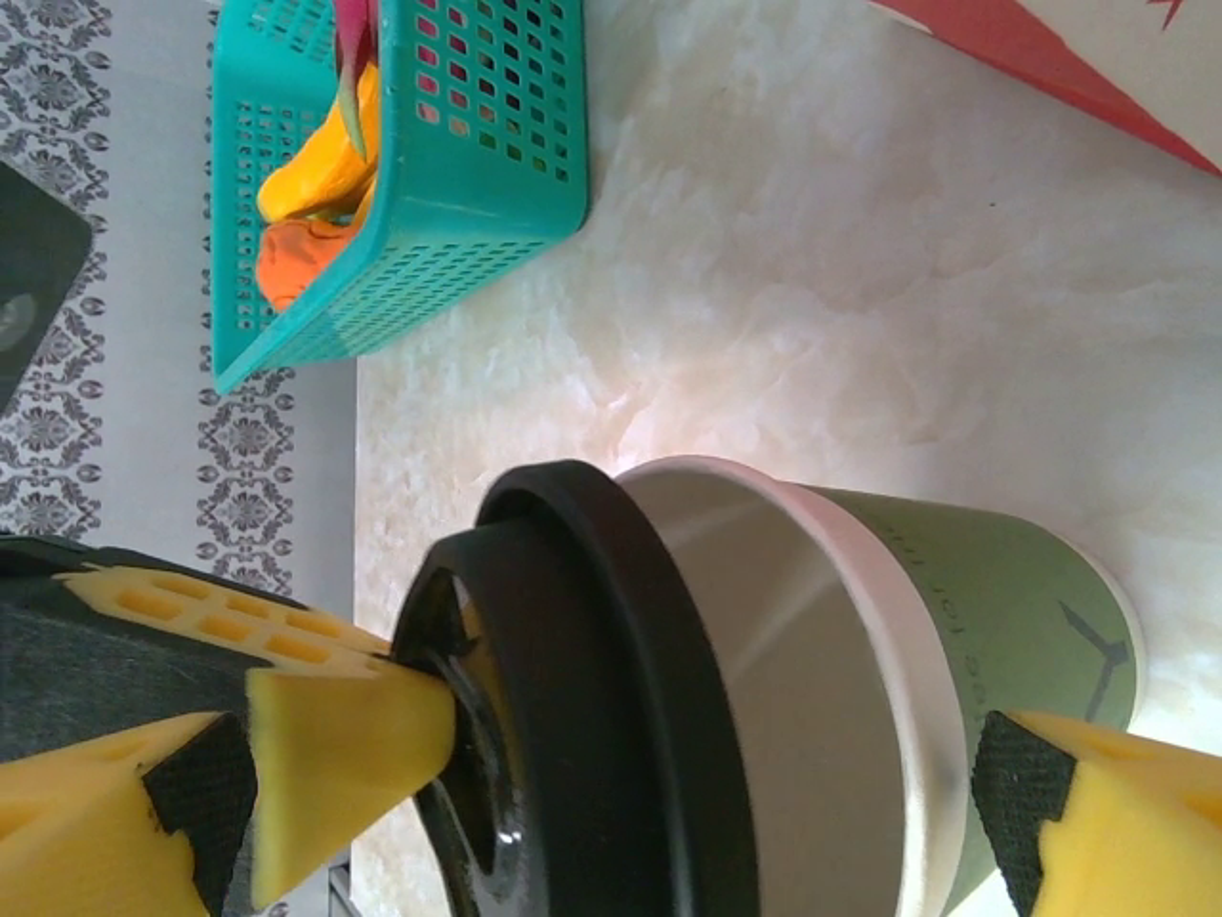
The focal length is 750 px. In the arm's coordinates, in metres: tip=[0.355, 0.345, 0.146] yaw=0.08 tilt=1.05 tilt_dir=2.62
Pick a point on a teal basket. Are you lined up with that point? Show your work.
Teal basket: at (459, 191)
Going straight down, the gripper lands at: (616, 750)
Offset right in the image ≈ -0.175 m
Offset up in the image ≈ 0.147 m
Image right, in the arm's axes = (cos(yaw), sin(yaw)) = (cos(0.08), sin(0.08)) = (0.997, 0.080)
Image up, in the arm's axes = (-sin(yaw), cos(yaw)) = (-0.080, 0.997)
Move = offset right * image right + offset up * image up = -0.175 * (0.997, 0.080) + 0.147 * (-0.080, 0.997) = (-0.186, 0.133) m
New position = tip + move = (0.355, 0.345) + (-0.186, 0.133) = (0.169, 0.478) m
Distance to move = sqrt((-0.186)^2 + 0.133^2) = 0.229 m
Lined up (within 0.02 m)? 0.229 >= 0.02, so no
